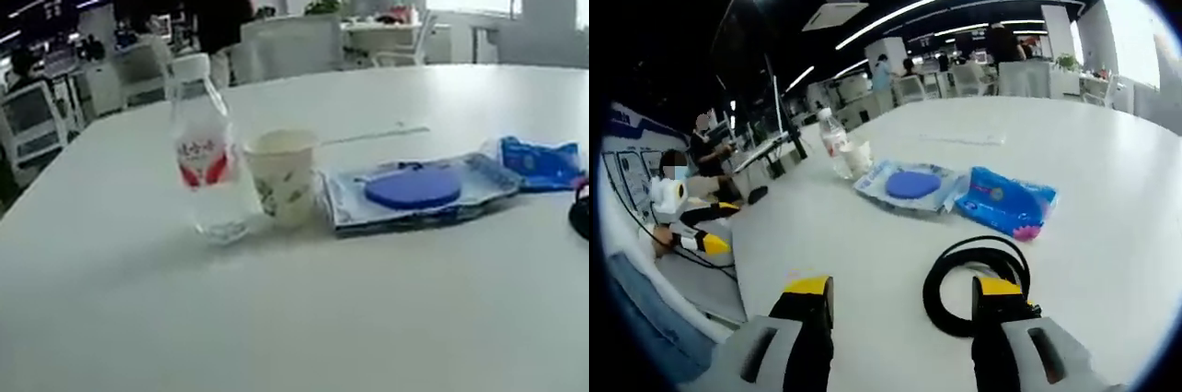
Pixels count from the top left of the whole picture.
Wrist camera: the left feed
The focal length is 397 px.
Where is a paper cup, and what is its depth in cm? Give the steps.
Location: (284, 173)
Edges: (254, 182), (318, 175)
Size in the image = √((318 − 254)² + (182 − 175)²) = 64 px
Real size ≈ 5.9 cm
Depth = focal length × real size / size in the image = 397 × 5.9 / 64 = 36.6 cm
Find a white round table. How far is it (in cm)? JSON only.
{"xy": [358, 366], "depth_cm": 24.6}
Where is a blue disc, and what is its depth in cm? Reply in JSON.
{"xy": [413, 188], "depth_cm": 41.4}
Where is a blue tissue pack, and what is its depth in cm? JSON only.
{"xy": [539, 158], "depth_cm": 45.3}
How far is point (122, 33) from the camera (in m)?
2.225
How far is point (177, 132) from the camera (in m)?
0.306
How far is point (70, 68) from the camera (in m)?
2.515
